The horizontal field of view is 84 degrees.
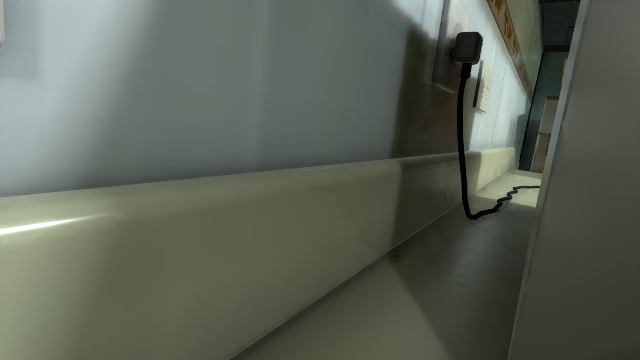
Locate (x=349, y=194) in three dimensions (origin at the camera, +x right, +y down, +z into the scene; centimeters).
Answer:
(1.7, 0.8, 19.9)

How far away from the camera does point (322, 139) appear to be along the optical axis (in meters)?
0.206

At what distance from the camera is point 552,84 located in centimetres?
183.0

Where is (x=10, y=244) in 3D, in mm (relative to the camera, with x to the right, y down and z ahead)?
(-63, 13, 72)

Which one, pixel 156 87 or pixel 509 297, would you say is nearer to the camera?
pixel 156 87

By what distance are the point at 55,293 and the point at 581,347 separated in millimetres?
145

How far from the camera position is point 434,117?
15.41 inches

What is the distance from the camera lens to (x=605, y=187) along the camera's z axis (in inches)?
3.97

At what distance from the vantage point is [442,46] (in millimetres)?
347

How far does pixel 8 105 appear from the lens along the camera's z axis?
0.085m

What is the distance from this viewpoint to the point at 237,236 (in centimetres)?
12.8

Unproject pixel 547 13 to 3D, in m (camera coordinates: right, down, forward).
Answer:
(0.866, -0.634, 1.346)

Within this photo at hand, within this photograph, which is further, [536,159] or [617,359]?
[536,159]

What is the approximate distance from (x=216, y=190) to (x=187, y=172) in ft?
0.064

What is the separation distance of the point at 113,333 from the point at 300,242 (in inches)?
3.34

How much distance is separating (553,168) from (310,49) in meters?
0.123

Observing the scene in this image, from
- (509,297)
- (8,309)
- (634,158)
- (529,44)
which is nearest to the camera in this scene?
(8,309)

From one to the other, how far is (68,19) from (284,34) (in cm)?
8.9

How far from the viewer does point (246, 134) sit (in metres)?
0.153

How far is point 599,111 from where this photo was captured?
10.0 cm

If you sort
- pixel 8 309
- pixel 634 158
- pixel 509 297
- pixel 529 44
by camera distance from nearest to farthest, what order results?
pixel 8 309 → pixel 634 158 → pixel 509 297 → pixel 529 44

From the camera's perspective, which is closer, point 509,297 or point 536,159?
point 509,297

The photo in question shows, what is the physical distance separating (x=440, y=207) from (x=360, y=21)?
0.248 m
